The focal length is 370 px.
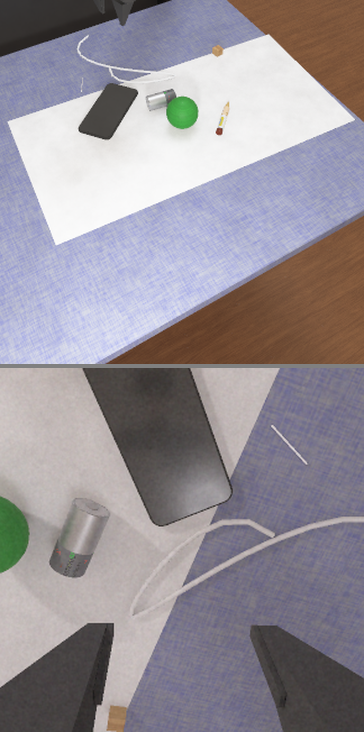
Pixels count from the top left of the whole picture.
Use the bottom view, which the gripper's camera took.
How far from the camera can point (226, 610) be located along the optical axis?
14.63 inches

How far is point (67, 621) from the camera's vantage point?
36.4 centimetres

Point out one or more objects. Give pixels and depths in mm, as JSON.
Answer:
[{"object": "cube", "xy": [117, 719], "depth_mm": 398}, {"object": "battery", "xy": [78, 538], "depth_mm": 293}, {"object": "phone", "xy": [157, 418], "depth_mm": 282}]

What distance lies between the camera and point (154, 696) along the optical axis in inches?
16.23

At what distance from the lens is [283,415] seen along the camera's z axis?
297 mm

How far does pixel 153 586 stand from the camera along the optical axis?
0.354 meters
